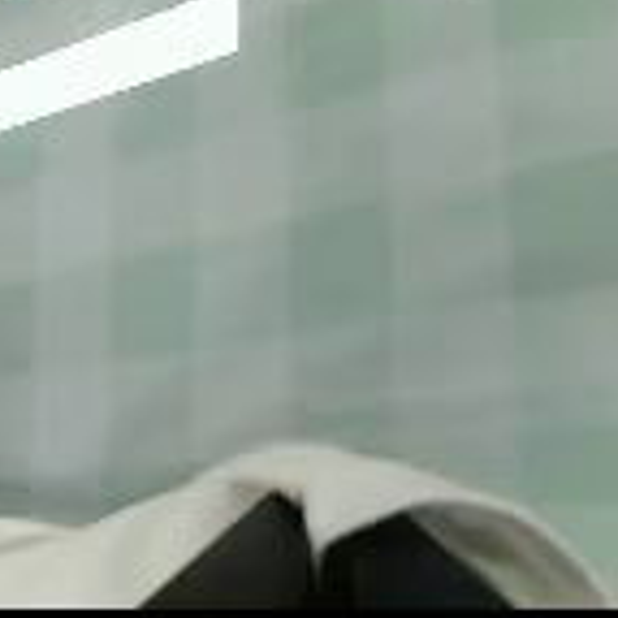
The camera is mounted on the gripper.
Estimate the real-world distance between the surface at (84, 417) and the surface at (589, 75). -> It comes to 21.0cm.
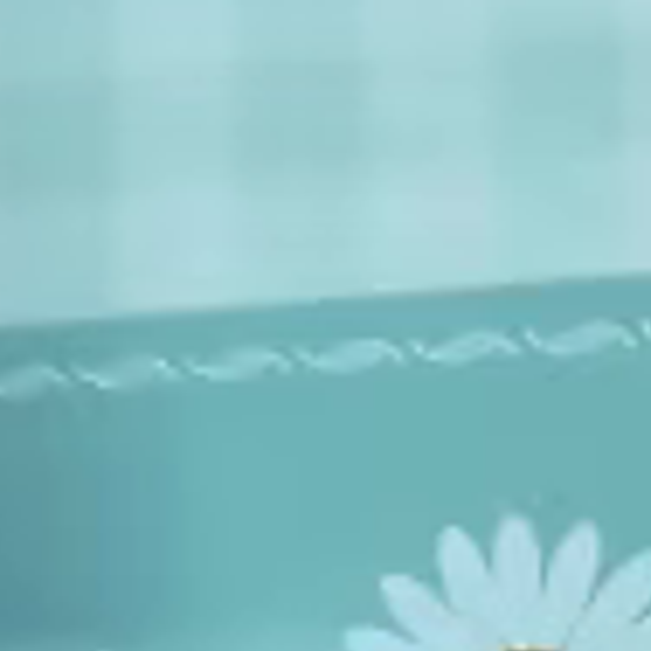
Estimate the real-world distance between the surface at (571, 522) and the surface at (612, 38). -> It comes to 15.1cm.
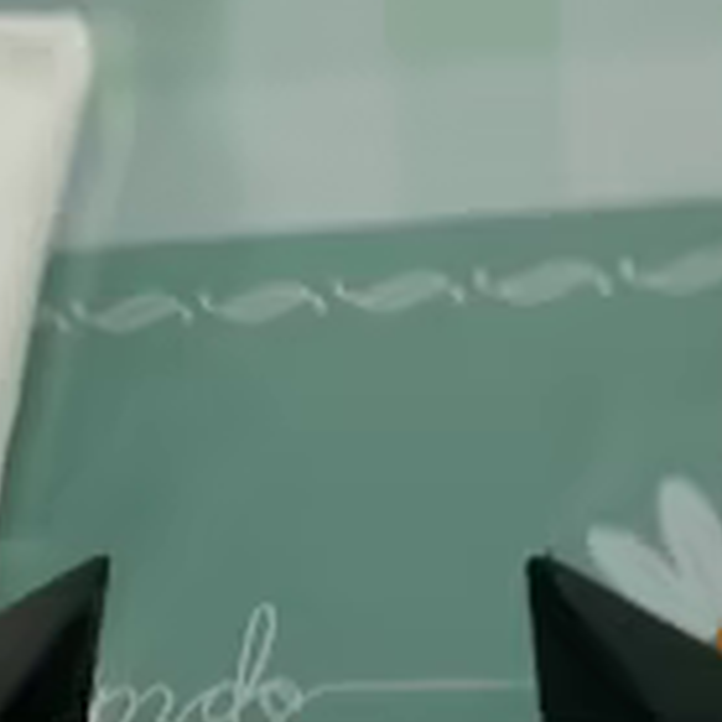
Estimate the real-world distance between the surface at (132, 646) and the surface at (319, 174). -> It comes to 14.7cm.
